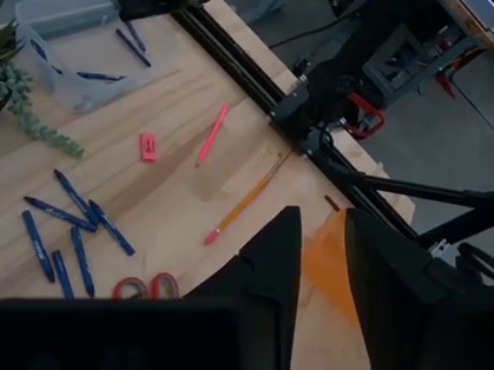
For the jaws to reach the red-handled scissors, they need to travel 0.206 m left, 0.247 m down and 0.289 m forward.
